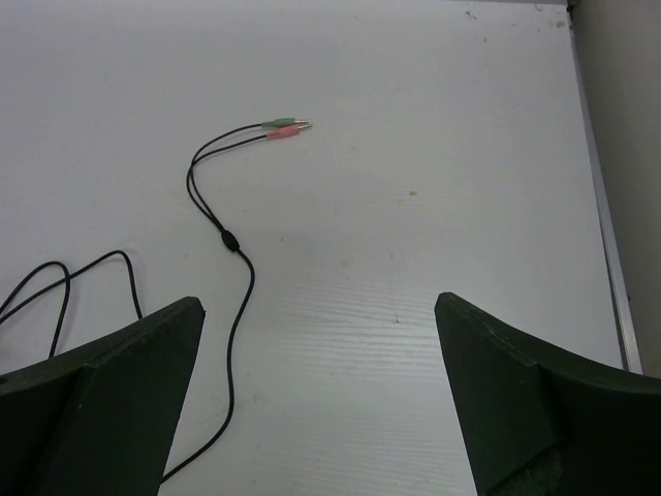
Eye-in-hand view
What's the distance from my viewpoint to the point at (407,38), in centimeters? Reply in plain English.
Answer:
The depth is 45.7 cm.
the depth at the point at (295,391), in centimeters? Reply in plain English.
Answer:
About 32.2 cm.
Which is further into the scene, the point at (376,87) or the point at (270,397)? Reply in plain English.
Answer:
The point at (376,87) is further.
What's the camera depth reading for the point at (251,303), in centimeters? Reply in plain English.
Answer:
Depth: 35.0 cm.
distance camera the point at (403,185)
Answer in centimeters. Reply in plain English.
Answer:
It's 38.7 cm away.
What depth does the camera see the point at (69,192) at, in centimeters? Reply in plain English.
Answer:
Looks like 39.8 cm.
